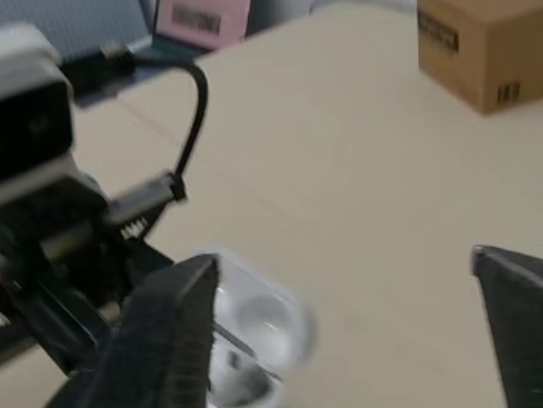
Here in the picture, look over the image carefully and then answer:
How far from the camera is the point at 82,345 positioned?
204 millimetres

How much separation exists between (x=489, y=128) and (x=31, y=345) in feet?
1.595

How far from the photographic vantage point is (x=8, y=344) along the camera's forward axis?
0.231 metres

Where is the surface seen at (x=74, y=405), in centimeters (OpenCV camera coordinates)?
(-2.1, 2.2, 6.5)

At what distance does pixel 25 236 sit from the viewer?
21.7 centimetres

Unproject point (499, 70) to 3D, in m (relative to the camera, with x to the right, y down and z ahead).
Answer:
(0.230, -0.136, 0.599)

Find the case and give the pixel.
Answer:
(248, 348)

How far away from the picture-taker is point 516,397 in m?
0.085

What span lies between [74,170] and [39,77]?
0.141 ft

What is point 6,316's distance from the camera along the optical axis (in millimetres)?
238

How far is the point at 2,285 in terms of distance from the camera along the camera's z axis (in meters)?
0.227

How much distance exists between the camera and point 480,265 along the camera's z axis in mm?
101

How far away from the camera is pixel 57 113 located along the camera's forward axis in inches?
8.59
